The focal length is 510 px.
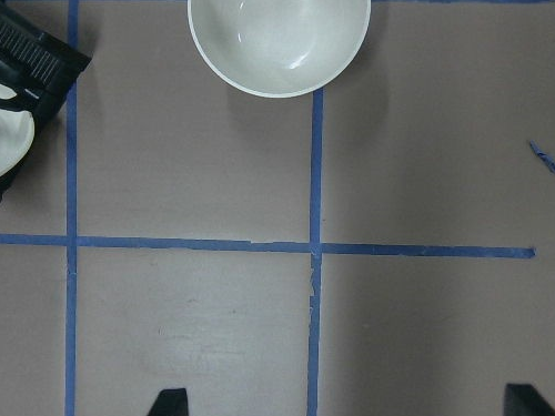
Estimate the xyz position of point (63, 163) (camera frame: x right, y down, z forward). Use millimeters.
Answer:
(-209, -43, 516)

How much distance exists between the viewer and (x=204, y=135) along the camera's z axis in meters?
0.503

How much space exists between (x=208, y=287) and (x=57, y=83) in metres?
0.240

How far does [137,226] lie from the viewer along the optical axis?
0.511 m

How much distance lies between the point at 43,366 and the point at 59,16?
1.136ft

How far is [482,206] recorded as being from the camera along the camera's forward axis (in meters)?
0.479

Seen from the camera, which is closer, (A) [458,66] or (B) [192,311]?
(A) [458,66]

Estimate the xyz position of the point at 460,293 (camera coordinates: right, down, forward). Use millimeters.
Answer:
(174, 82, 484)

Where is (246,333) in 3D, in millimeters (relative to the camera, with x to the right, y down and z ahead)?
(-30, 123, 504)

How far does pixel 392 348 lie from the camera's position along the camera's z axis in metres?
0.492

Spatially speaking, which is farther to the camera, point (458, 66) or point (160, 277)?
point (160, 277)

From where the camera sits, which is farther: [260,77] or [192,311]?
[192,311]

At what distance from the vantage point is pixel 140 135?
1.669ft

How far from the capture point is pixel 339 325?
496mm

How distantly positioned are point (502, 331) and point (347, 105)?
10.27 inches

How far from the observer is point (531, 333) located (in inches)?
18.82

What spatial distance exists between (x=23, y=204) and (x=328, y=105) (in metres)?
0.314

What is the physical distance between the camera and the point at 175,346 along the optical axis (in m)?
0.511

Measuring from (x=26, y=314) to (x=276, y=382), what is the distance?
259mm

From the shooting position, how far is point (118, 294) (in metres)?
0.515

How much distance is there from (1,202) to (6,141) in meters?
0.077
